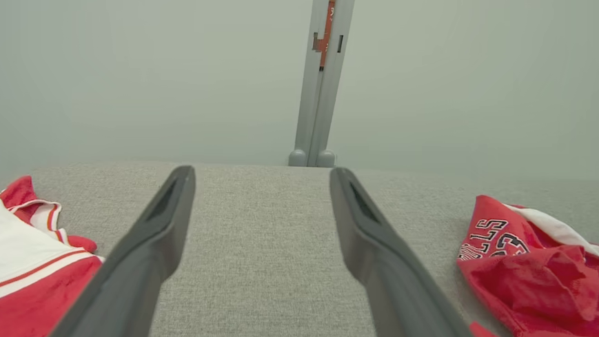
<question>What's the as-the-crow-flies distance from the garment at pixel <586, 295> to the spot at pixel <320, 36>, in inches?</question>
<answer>approx 22.6 in</answer>
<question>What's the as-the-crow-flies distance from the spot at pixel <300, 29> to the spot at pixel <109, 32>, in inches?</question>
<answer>approx 14.7 in</answer>
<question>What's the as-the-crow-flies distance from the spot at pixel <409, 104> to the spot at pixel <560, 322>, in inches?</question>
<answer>approx 23.6 in</answer>
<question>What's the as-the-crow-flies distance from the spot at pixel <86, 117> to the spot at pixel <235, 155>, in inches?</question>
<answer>approx 13.2 in</answer>
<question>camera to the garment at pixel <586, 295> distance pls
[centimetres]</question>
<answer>Approximately 25.0 cm.</answer>
